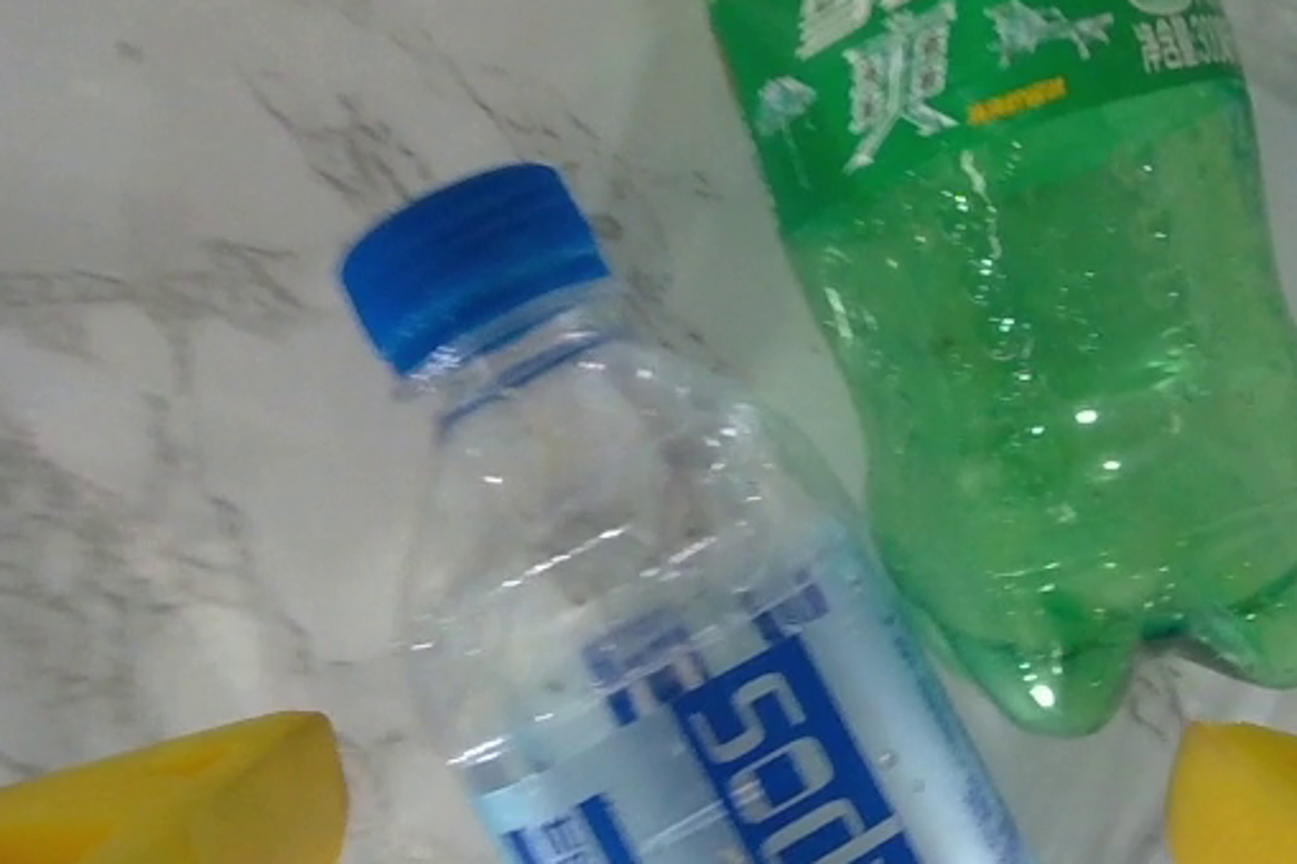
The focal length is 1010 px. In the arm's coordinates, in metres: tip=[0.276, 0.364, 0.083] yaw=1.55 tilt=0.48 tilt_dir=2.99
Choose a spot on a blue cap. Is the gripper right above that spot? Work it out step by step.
Blue cap: pixel (500, 240)
Where the gripper would land: (749, 728)
Gap right in the image: about -0.029 m
Gap up in the image: about 0.054 m
Image right, in the arm's axes = (cos(yaw), sin(yaw)) = (cos(1.55), sin(1.55)) = (0.021, 1.000)
Image up, in the arm's axes = (-sin(yaw), cos(yaw)) = (-1.000, 0.021)
Move = gap right * image right + gap up * image up = -0.029 * (0.021, 1.000) + 0.054 * (-1.000, 0.021) = (-0.055, -0.028) m
Target = tip + move = (0.276, 0.364) + (-0.055, -0.028) = (0.221, 0.336) m
Distance to move = sqrt((-0.055)^2 + (-0.028)^2) = 0.062 m
Lined up (within 0.02 m)? 0.062 >= 0.02, so no
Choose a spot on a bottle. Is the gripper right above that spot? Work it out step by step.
Bottle: pixel (974, 36)
Where the gripper would land: (749, 728)
Gap right in the image: about 0.022 m
Gap up in the image: about 0.072 m
Image right, in the arm's axes = (cos(yaw), sin(yaw)) = (cos(1.55), sin(1.55)) = (0.021, 1.000)
Image up, in the arm's axes = (-sin(yaw), cos(yaw)) = (-1.000, 0.021)
Move = gap right * image right + gap up * image up = 0.022 * (0.021, 1.000) + 0.072 * (-1.000, 0.021) = (-0.072, 0.024) m
Target = tip + move = (0.276, 0.364) + (-0.072, 0.024) = (0.204, 0.388) m
Distance to move = sqrt((-0.072)^2 + 0.024^2) = 0.076 m
Lined up (within 0.02 m)? 0.076 >= 0.02, so no
